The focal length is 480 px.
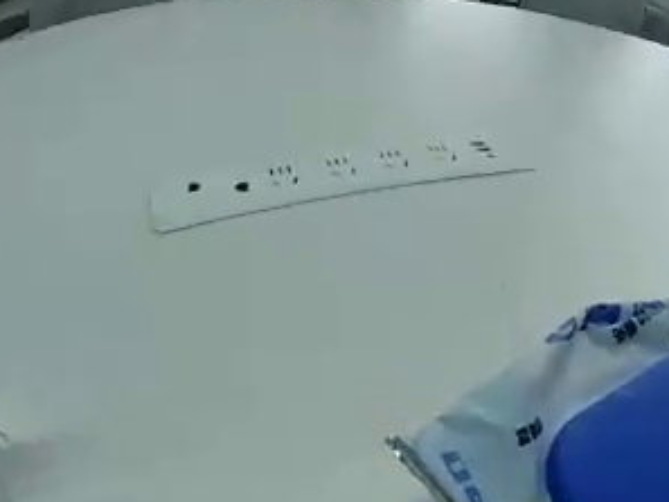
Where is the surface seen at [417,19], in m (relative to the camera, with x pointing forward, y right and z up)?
(0.682, 0.105, 0.368)

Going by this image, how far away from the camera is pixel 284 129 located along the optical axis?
37.2 cm

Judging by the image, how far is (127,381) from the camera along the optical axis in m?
0.201

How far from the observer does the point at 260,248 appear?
0.881 feet

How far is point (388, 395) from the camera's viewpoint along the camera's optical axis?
0.202 meters

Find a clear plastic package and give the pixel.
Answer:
(492, 426)

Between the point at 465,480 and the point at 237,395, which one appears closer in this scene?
the point at 465,480

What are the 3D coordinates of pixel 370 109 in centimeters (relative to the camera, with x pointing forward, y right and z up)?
(40.9, 2.6, 12.5)

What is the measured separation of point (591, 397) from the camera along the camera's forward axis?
134 millimetres

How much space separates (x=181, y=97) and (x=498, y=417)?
1.298 feet

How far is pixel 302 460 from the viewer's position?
0.584ft

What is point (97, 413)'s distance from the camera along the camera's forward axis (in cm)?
18.8

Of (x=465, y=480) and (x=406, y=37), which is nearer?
(x=465, y=480)

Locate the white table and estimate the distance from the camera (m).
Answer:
[210,314], 0.232 m

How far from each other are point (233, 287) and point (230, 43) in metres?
0.390

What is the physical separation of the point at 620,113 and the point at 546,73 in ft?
0.385

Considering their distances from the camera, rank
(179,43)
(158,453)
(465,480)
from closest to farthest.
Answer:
(465,480), (158,453), (179,43)

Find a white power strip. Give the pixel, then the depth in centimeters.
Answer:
[341, 178], 32.5 centimeters

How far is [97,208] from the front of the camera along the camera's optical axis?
0.955ft

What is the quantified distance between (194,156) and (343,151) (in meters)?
0.111
